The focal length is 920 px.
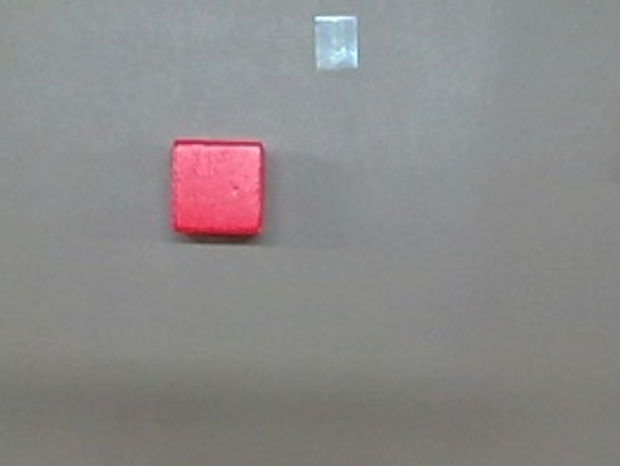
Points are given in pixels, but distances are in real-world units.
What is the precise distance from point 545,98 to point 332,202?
13.7cm

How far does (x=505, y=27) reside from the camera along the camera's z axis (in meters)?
0.549

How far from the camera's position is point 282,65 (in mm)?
543

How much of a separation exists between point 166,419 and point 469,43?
0.931ft

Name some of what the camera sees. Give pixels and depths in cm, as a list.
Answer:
- small pale tag (337, 39): 54.3 cm

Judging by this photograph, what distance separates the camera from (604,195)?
0.557m

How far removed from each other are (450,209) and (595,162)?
8.9cm

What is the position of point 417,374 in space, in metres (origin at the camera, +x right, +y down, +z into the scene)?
(0.065, 0.087, 0.556)

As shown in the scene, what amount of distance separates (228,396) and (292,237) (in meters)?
0.103

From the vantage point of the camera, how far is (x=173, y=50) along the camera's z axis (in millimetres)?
539

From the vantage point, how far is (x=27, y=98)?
1.755ft

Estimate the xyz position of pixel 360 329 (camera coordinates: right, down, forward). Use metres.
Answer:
(0.030, 0.059, 0.552)

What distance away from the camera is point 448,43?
0.547 m

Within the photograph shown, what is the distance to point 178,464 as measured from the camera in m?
0.550

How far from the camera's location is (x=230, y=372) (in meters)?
0.549
